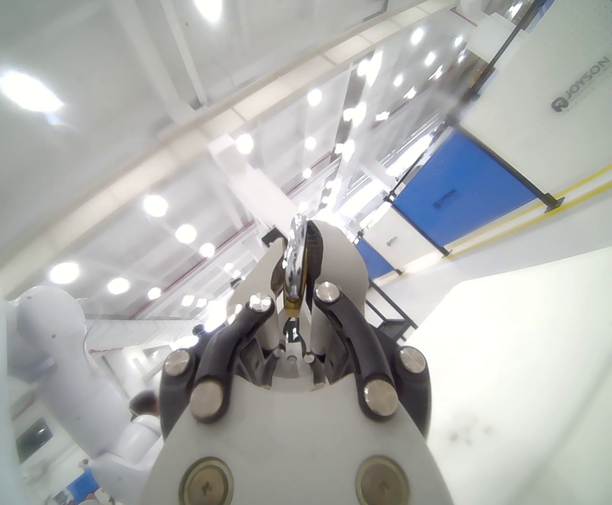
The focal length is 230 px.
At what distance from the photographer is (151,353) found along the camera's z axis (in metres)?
5.365

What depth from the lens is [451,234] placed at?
2774 millimetres

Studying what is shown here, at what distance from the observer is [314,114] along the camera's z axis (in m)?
3.897

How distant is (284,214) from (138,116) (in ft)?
6.442

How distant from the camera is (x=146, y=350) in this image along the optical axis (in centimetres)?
532.3

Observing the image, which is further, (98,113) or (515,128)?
(98,113)

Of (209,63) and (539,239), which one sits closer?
(539,239)

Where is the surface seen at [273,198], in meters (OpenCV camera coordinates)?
(-0.351, -0.539, 2.820)

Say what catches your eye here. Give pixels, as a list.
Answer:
- brass padlock (291, 280)

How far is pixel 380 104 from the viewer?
4390 millimetres

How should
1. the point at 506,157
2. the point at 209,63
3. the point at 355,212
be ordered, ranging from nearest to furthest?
the point at 506,157, the point at 209,63, the point at 355,212

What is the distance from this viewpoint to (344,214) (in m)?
5.591

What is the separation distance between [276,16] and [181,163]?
2.072 metres

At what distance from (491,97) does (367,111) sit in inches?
119.09

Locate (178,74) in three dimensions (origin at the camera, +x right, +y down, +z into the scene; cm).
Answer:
(-136.5, -185.6, 244.6)

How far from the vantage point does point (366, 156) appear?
17.724 ft

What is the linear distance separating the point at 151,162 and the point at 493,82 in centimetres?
326.2

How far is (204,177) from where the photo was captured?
11.434 ft
